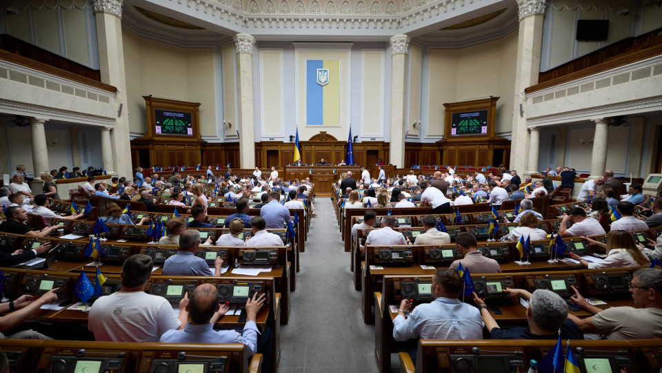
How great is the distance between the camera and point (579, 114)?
10.5 m

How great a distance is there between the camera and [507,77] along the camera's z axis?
16.6m

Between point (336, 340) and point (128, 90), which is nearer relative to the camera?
point (336, 340)

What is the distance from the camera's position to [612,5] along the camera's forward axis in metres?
12.4

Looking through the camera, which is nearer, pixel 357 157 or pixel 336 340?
pixel 336 340

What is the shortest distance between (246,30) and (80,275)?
17.4 metres

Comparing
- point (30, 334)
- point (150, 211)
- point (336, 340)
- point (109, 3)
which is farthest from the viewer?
point (109, 3)

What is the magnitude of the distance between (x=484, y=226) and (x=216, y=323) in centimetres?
446

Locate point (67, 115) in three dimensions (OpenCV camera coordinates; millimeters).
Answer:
(-8960, -2401, 10312)

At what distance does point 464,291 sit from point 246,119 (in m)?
16.5

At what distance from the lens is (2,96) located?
26.8ft

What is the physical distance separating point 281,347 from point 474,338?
2.24 m

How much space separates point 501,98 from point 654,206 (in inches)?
561

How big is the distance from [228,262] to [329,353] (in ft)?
5.33

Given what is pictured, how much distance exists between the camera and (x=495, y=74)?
57.9ft

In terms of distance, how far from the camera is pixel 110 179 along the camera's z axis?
1211 centimetres

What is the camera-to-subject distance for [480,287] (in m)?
2.86

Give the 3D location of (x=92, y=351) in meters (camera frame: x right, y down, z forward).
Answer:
(-1.44, 0.99, 1.83)

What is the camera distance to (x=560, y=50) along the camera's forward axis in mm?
12586

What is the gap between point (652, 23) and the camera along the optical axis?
38.9 feet

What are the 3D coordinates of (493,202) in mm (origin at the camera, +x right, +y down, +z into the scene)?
(4012, 400, 7500)

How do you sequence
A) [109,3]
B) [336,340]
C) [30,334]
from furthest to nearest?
[109,3] → [336,340] → [30,334]

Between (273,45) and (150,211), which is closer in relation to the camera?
(150,211)
